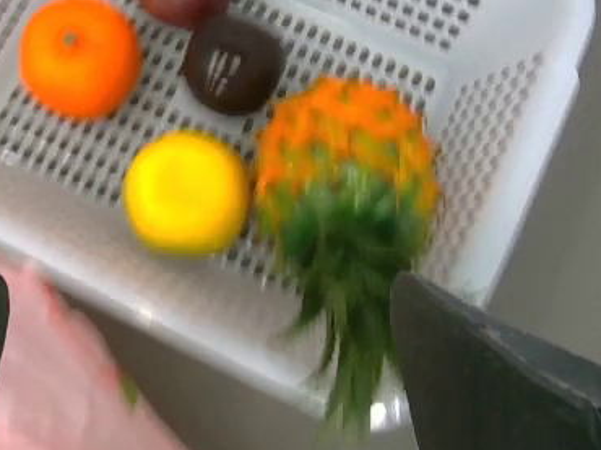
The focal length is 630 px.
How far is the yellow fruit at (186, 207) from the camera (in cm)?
35.6
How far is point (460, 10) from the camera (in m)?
0.375
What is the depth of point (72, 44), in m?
0.370
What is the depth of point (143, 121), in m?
0.418
